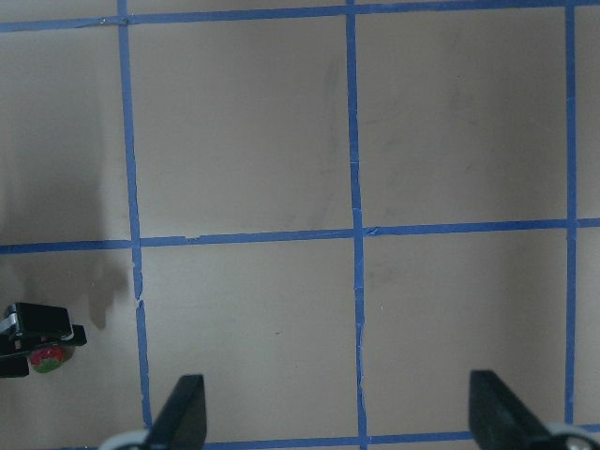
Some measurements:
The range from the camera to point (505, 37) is 46 cm.
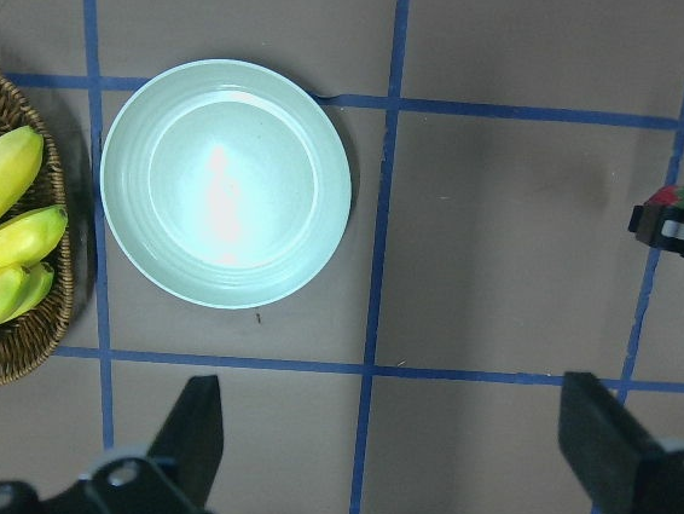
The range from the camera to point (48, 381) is 52 cm.
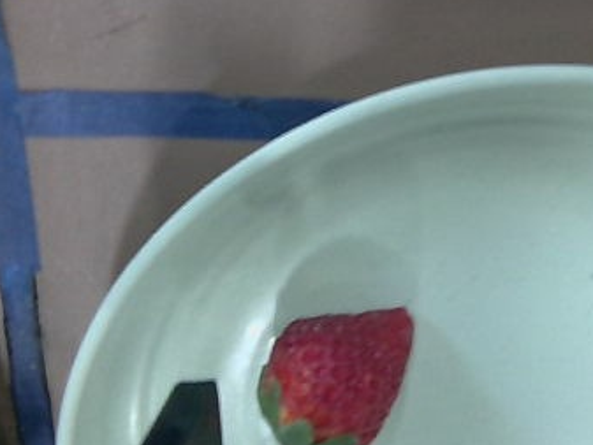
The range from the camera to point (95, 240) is 19 cm.
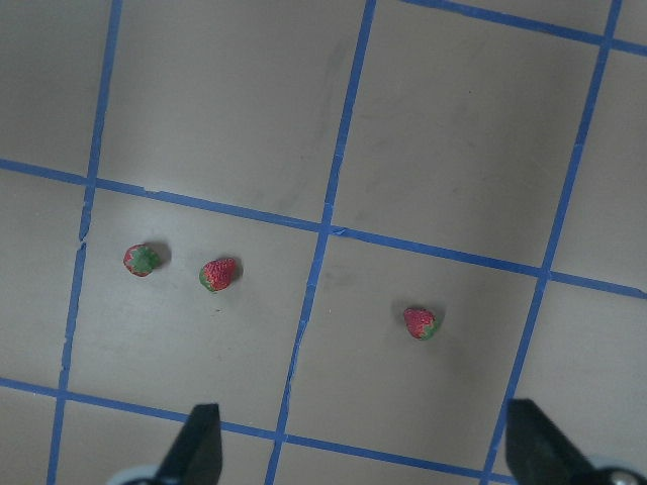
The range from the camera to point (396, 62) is 46 cm.
